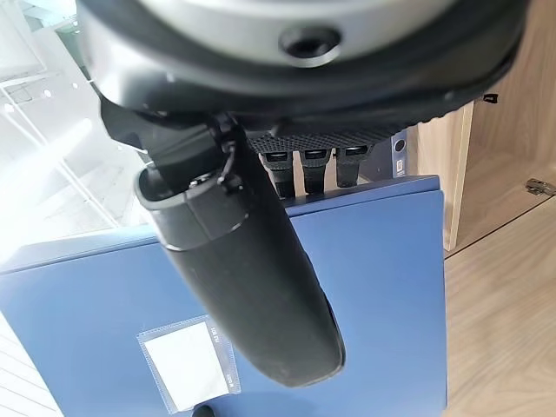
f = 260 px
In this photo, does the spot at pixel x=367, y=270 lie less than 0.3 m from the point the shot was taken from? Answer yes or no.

yes

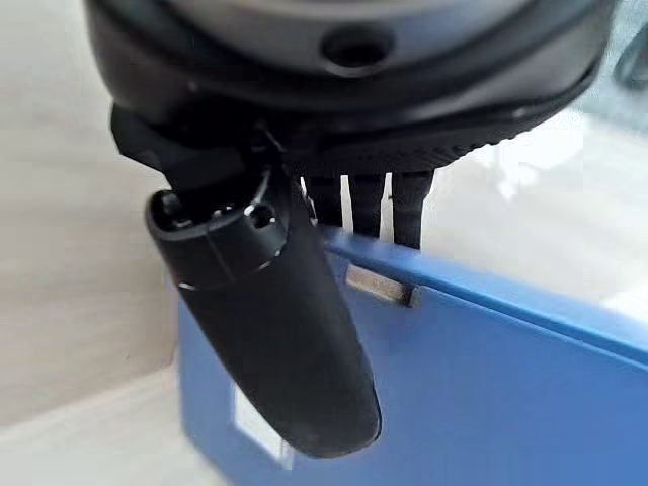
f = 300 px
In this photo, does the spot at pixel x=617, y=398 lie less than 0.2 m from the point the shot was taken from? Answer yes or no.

yes

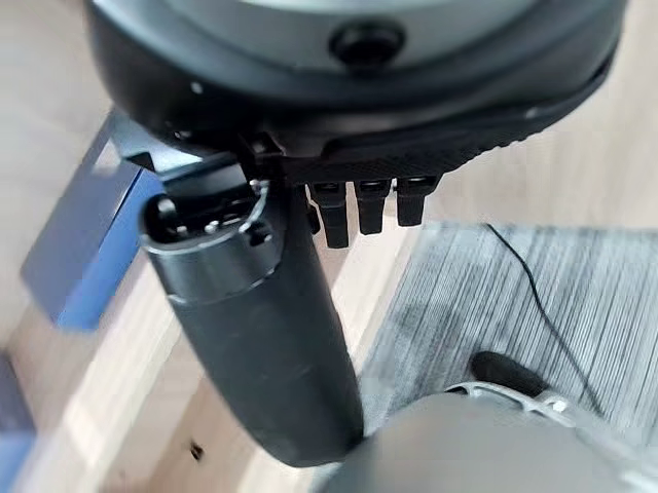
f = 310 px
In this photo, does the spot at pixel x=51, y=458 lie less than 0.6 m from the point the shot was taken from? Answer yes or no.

yes

